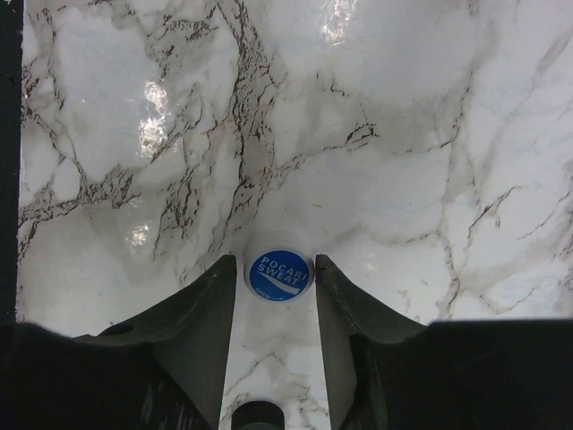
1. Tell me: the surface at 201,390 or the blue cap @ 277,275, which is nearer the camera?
The surface at 201,390
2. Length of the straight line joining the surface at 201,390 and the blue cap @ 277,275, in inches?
2.4 in
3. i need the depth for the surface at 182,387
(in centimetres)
7.2 cm
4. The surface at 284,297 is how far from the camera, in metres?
0.147 m
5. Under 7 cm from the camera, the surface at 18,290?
Nope
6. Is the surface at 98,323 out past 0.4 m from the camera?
Nope
